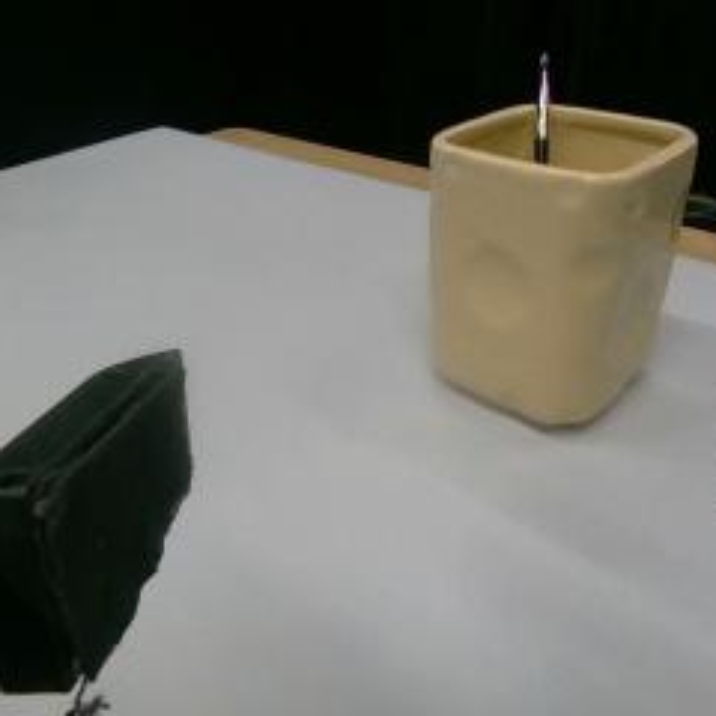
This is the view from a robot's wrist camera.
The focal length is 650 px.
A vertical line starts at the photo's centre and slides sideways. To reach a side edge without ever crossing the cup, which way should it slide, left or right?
Left.
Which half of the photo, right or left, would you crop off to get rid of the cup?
Right.
